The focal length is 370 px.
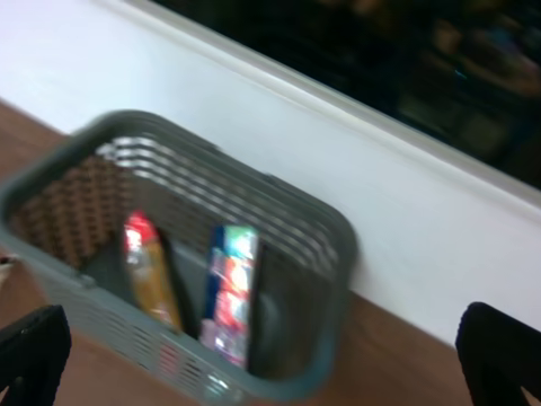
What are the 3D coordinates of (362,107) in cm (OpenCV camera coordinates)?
(15.2, -15.8, 60.6)

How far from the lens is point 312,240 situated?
0.597 metres

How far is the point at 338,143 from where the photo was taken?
626mm

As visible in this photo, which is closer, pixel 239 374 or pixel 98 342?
pixel 239 374

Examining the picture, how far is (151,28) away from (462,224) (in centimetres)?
63.3

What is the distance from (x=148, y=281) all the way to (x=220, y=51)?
404mm

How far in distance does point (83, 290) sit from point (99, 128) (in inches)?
10.20

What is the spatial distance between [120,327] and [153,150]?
28.0 cm

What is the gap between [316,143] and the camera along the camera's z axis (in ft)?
2.106

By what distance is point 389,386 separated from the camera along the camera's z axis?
2.285 feet

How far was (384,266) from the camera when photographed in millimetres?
754

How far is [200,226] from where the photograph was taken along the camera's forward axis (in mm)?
687

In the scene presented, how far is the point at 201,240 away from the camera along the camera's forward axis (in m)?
0.714

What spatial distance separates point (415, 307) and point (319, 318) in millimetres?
397

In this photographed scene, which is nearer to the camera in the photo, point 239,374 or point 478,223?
point 239,374

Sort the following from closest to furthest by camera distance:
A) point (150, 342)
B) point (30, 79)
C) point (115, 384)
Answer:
point (150, 342) < point (115, 384) < point (30, 79)

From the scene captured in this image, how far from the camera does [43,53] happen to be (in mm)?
750

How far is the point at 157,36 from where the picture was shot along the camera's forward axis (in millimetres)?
629

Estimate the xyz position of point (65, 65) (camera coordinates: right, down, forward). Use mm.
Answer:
(-426, -285, 747)

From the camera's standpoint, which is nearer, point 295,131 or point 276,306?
point 295,131

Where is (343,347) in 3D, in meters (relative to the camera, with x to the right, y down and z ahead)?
(0.143, 0.285, 0.722)

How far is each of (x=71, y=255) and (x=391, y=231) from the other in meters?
0.565

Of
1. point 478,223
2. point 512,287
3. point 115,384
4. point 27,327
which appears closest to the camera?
point 27,327
